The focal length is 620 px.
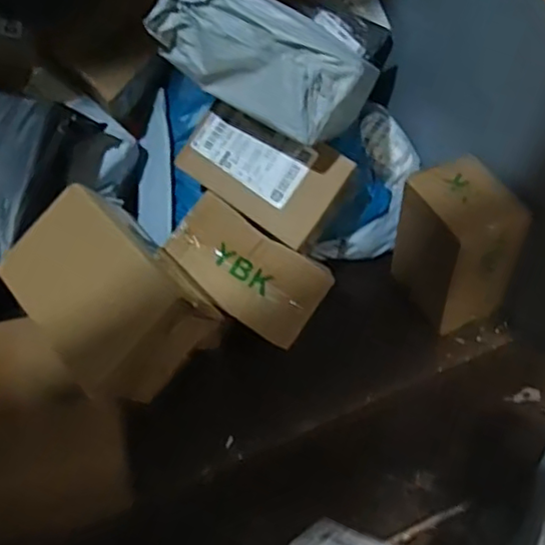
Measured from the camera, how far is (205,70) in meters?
0.592

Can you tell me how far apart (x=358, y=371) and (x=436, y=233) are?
19.6 centimetres

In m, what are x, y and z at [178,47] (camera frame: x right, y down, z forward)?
(-0.089, -0.214, 0.593)

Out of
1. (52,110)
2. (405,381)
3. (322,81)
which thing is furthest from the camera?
(405,381)

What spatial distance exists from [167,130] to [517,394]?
52.1 centimetres

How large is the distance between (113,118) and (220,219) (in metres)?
0.222

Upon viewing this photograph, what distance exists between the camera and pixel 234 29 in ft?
1.924

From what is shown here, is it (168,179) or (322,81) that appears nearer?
(322,81)

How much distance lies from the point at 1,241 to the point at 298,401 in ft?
1.188

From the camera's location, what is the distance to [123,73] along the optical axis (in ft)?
2.385

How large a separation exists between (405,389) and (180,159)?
0.365 metres

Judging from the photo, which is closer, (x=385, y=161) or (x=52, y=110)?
(x=52, y=110)

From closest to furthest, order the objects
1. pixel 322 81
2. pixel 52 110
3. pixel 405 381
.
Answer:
pixel 322 81 → pixel 52 110 → pixel 405 381

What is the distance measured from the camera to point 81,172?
76.4 cm

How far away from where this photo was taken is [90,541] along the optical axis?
57.4 cm

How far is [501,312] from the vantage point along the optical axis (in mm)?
762

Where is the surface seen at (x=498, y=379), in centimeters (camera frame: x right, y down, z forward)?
(25.4, 12.0, 69.4)

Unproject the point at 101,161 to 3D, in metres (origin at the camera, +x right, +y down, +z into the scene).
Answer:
(-0.207, -0.135, 0.767)

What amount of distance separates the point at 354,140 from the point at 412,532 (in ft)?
1.550

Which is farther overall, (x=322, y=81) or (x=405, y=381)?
(x=405, y=381)

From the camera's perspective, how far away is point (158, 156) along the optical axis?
0.815 meters

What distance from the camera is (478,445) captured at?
0.576 meters

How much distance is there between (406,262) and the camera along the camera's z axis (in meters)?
0.779
